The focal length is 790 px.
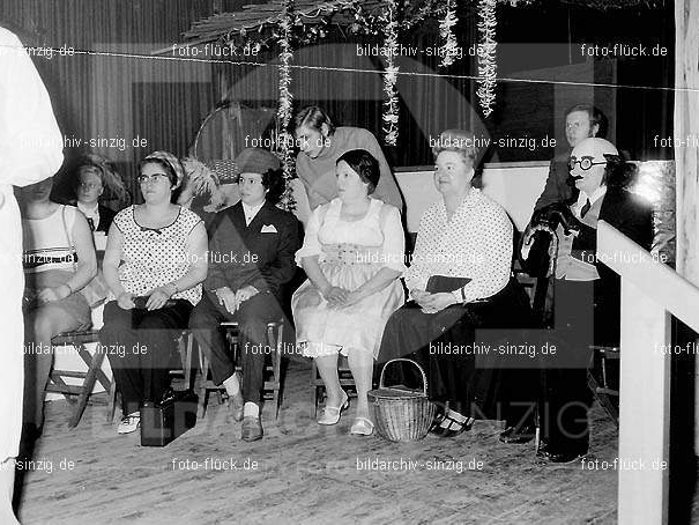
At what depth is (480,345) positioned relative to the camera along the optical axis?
351cm

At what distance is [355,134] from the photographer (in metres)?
4.74

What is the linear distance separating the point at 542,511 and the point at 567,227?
1400mm

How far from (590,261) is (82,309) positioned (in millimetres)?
2475

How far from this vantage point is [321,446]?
3.48 m

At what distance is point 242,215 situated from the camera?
4.13 m

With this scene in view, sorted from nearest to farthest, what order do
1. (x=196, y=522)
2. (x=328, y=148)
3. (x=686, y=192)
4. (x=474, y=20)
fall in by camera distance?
(x=196, y=522)
(x=686, y=192)
(x=328, y=148)
(x=474, y=20)

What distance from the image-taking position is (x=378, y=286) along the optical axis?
3.85 m

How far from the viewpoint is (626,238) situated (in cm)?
171

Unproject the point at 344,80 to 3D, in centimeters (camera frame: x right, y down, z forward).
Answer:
(-4, -172, 742)

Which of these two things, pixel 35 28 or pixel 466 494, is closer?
pixel 466 494

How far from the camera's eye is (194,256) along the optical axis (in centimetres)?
390

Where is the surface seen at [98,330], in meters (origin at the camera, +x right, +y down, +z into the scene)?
(-1.24, 0.33, 3.88)

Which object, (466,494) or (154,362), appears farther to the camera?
(154,362)

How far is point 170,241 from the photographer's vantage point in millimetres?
3913

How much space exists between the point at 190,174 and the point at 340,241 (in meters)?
2.52

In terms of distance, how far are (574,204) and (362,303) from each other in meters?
1.13

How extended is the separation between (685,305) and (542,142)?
5116 mm

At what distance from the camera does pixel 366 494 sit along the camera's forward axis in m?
2.86

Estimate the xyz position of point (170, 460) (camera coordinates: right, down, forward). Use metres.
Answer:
(-0.75, 0.83, 3.28)

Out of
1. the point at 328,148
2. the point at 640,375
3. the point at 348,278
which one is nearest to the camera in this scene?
the point at 640,375

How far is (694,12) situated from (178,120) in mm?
5345

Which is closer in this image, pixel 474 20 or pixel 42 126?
pixel 42 126
